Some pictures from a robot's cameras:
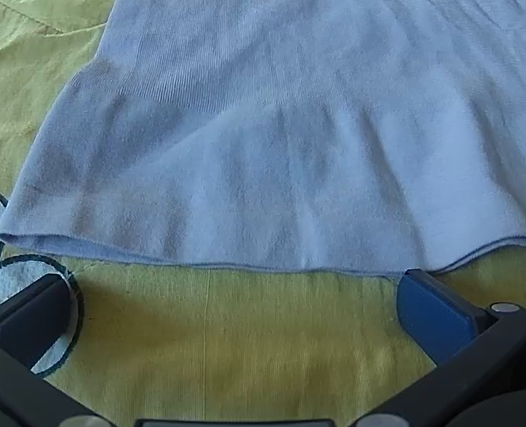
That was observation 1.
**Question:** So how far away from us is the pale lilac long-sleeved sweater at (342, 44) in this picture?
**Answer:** Around 22.3 cm.

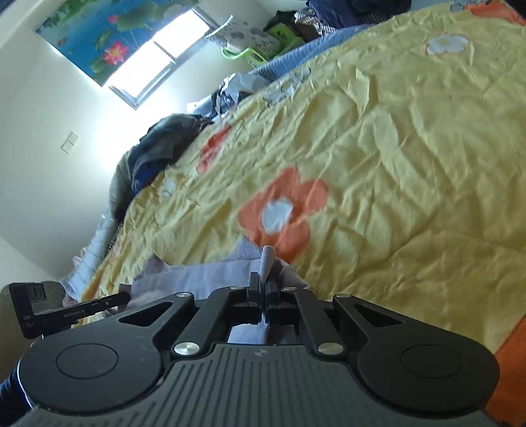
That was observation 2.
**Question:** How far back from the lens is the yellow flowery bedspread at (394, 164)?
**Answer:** I'd estimate 14.6 cm.

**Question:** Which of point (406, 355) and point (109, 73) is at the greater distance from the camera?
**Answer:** Point (109, 73) is more distant.

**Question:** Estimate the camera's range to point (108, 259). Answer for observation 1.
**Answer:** Estimated at 15.4 cm.

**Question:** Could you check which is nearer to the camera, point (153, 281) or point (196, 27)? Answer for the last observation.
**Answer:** Pretty sure it's point (153, 281).

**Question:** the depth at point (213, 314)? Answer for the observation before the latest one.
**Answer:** About 14.8 cm.

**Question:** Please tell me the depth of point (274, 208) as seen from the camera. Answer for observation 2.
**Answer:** Depth: 20.9 cm.

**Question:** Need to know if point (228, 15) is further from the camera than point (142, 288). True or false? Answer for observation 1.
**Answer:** true

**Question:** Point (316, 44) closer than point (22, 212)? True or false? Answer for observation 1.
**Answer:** false

